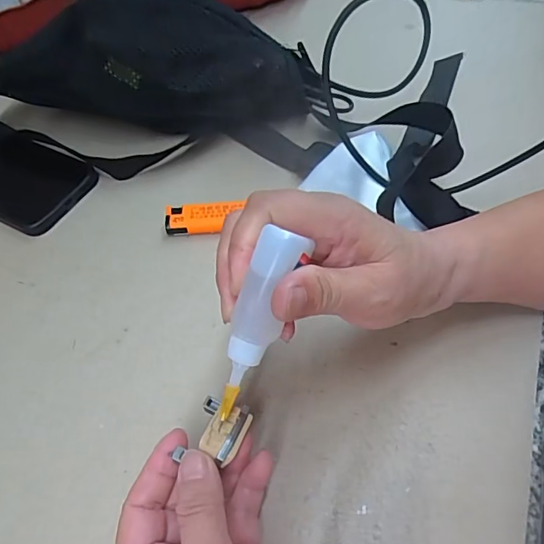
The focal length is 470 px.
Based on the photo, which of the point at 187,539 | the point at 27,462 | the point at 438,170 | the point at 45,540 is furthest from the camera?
the point at 438,170

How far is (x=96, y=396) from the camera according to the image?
28.0 cm

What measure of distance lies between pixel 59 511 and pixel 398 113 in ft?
1.160

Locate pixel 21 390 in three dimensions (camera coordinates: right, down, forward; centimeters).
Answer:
(-15.7, 7.5, 28.4)

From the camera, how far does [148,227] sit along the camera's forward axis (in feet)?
1.218

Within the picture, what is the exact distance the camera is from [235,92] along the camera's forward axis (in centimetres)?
39.4

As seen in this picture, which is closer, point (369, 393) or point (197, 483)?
point (197, 483)

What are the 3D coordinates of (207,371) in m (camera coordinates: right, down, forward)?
(-0.040, 0.062, 0.285)

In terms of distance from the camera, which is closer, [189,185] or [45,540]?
[45,540]

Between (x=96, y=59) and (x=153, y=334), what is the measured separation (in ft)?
0.717

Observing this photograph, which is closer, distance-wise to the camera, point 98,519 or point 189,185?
point 98,519

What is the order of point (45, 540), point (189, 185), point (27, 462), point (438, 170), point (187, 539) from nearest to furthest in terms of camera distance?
1. point (187, 539)
2. point (45, 540)
3. point (27, 462)
4. point (438, 170)
5. point (189, 185)

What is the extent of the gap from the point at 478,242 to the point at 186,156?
253 millimetres

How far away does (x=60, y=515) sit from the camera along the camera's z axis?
0.240m

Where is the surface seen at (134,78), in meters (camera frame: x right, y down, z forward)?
(-0.108, -0.149, 0.383)

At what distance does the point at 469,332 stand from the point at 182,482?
0.198m

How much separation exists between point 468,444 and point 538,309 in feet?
0.333

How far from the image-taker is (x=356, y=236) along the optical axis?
21.1 centimetres

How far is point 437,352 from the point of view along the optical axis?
0.287 metres

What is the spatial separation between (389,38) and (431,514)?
480 millimetres

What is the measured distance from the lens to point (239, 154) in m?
0.417

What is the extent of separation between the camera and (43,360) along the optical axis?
297 millimetres

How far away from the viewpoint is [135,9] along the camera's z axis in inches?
15.47
